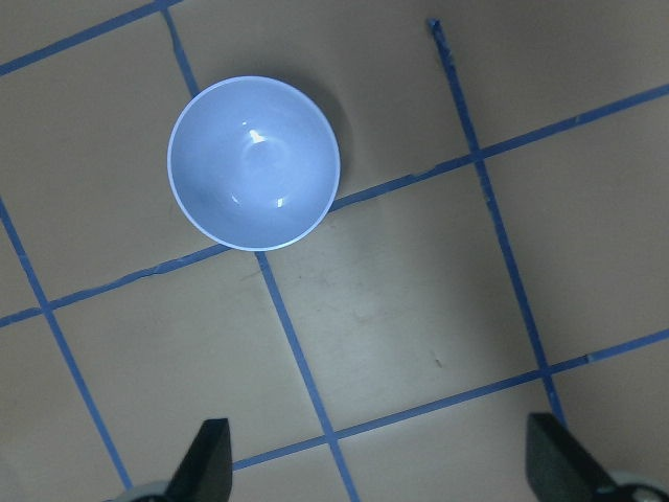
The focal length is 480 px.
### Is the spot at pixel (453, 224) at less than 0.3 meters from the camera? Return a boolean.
False

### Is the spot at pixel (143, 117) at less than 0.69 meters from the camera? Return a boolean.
True

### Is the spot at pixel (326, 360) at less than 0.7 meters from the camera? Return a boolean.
True

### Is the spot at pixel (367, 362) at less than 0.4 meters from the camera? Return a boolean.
False

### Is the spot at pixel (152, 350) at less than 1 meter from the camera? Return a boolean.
True

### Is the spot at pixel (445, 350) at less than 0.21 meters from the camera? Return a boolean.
False

